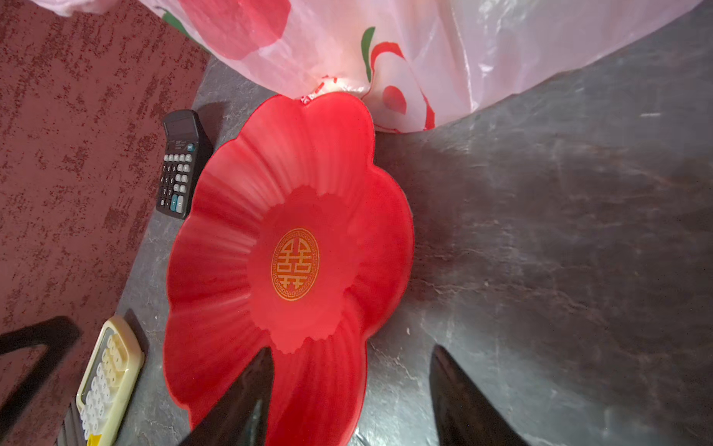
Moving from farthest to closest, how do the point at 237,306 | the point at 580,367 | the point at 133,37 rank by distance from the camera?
1. the point at 133,37
2. the point at 237,306
3. the point at 580,367

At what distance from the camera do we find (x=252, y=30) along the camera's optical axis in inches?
4.83

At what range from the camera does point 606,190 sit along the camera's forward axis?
129 millimetres

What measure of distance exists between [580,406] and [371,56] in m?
0.194

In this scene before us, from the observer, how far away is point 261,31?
12.4 cm

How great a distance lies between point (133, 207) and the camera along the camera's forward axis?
47.6cm

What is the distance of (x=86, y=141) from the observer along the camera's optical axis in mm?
408

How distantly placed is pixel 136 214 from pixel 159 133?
6.05 inches

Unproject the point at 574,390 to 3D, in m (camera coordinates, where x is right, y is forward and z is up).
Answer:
(0.097, 0.121, -0.069)

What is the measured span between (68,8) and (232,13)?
0.068 m

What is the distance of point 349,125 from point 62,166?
1.686ft

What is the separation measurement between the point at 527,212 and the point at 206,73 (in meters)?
0.557

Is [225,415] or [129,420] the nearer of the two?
[225,415]

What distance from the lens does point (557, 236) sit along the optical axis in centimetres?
13.5

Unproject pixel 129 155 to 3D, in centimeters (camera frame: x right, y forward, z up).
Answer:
(-41.6, 45.6, 11.6)

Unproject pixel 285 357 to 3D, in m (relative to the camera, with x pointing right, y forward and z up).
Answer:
(-0.058, 0.211, -0.102)

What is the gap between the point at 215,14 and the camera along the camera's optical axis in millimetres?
111

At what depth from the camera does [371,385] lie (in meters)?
0.170

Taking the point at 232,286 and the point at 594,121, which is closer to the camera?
the point at 594,121

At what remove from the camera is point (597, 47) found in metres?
0.136

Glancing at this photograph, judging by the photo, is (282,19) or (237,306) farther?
(237,306)

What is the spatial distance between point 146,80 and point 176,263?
0.405 metres

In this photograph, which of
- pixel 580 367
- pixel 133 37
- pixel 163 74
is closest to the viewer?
pixel 580 367
